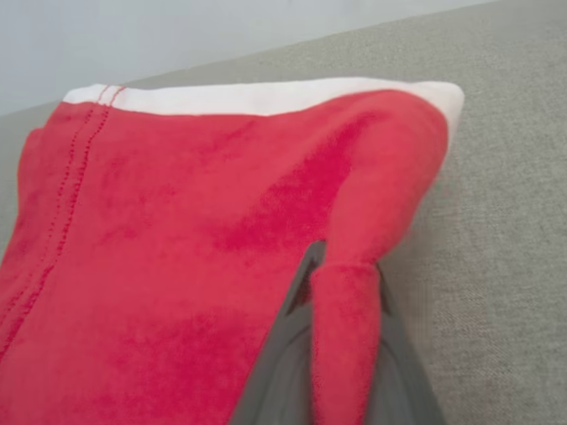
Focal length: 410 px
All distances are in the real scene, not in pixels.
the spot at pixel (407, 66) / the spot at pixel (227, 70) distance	14.4 cm
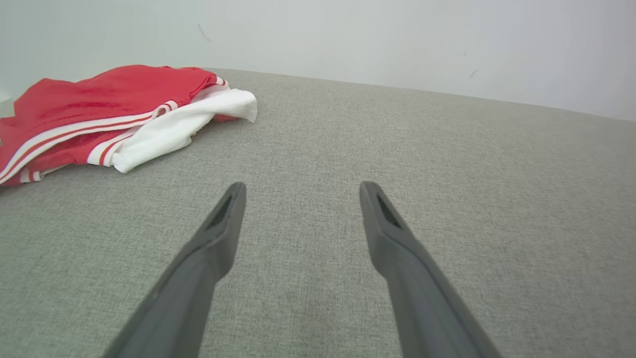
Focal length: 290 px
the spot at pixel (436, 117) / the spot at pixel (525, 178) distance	11.3 cm
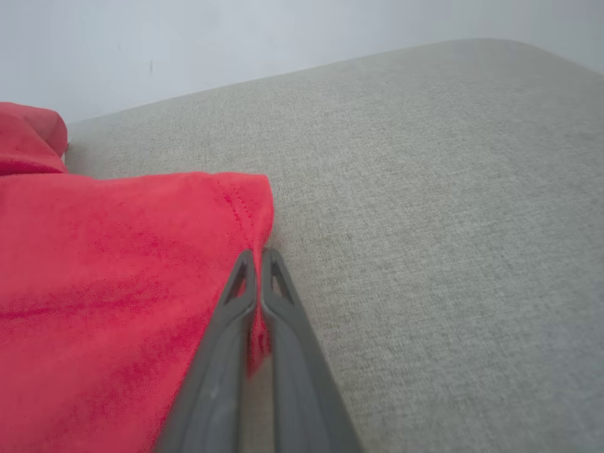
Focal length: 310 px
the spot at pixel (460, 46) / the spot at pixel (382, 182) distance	25.3 cm
